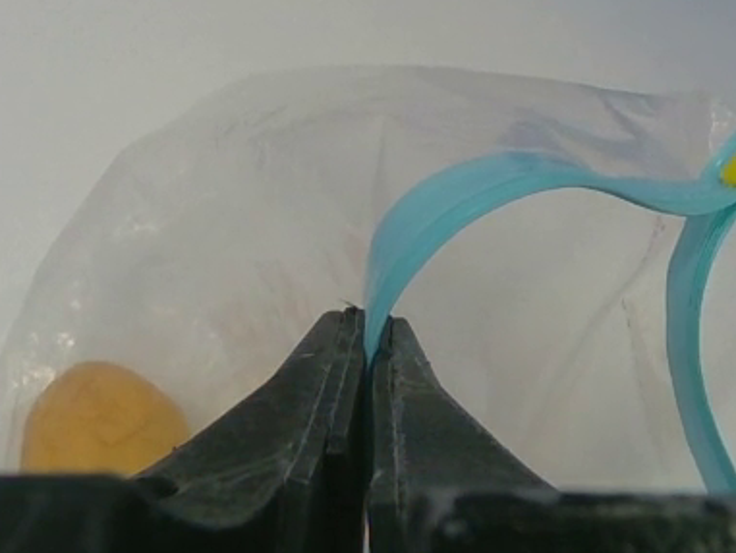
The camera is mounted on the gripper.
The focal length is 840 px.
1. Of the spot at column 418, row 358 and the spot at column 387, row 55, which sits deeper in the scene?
The farther one is the spot at column 387, row 55.
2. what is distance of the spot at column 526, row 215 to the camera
That's 15.1 inches.
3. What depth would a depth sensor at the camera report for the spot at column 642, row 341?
Roughly 14.3 inches from the viewpoint.
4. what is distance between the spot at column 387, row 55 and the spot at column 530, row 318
I get 6.6 inches.
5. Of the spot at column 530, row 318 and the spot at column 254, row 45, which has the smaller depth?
It's the spot at column 530, row 318.
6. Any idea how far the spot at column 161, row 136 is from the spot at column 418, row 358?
The distance is about 12.7 inches.
